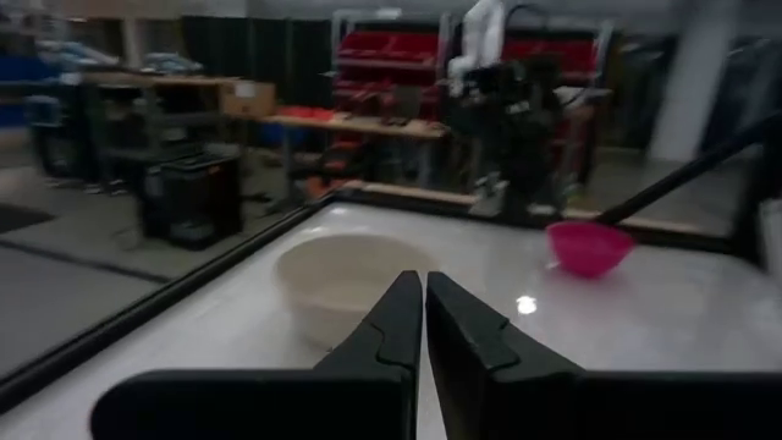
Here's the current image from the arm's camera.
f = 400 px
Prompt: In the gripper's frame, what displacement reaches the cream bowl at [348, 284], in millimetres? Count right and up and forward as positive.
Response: (-66, -177, 330)

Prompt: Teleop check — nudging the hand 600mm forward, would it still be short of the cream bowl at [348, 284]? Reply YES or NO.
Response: NO.

